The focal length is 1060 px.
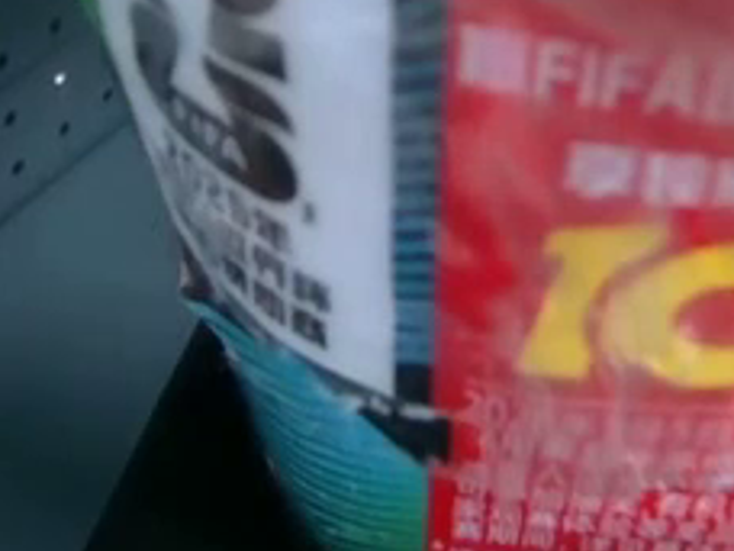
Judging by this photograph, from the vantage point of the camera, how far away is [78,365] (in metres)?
0.359

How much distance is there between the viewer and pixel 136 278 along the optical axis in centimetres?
38.6

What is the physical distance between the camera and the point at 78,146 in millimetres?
413

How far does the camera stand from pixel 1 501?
12.79 inches

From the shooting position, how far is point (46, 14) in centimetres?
36.4
